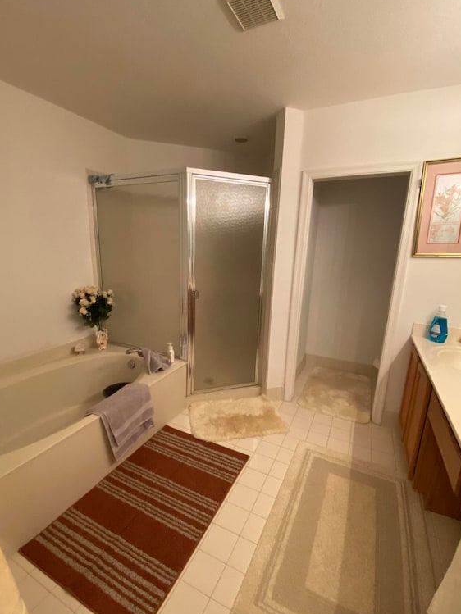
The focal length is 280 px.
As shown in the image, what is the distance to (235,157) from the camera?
323 centimetres

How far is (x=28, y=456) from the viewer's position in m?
1.29

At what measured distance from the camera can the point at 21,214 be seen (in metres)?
1.99

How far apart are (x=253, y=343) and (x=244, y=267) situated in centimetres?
71

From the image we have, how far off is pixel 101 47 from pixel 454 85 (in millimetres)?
2072

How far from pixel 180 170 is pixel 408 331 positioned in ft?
6.96

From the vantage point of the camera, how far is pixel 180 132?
261cm

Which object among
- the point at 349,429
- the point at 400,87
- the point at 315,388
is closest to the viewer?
the point at 400,87

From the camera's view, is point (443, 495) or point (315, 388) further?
point (315, 388)

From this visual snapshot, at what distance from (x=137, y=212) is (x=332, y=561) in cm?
267

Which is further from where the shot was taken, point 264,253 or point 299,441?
point 264,253

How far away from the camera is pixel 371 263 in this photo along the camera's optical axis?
2.96 metres

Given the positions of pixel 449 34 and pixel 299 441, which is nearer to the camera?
pixel 449 34

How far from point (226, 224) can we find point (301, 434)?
5.87 ft

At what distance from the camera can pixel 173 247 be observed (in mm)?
2345

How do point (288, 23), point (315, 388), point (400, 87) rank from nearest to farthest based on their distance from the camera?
point (288, 23)
point (400, 87)
point (315, 388)

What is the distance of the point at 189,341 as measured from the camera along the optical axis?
93.6 inches

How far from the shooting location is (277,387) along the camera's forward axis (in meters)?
2.59

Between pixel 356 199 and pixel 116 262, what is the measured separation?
2476 millimetres

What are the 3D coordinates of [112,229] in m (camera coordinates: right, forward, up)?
(-1.09, 2.56, 0.71)

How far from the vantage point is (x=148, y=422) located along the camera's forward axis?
75.7 inches

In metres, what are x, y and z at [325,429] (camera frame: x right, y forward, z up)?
(0.75, 2.22, -0.98)

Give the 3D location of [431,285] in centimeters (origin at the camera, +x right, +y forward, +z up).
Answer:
(140, 200, 15)
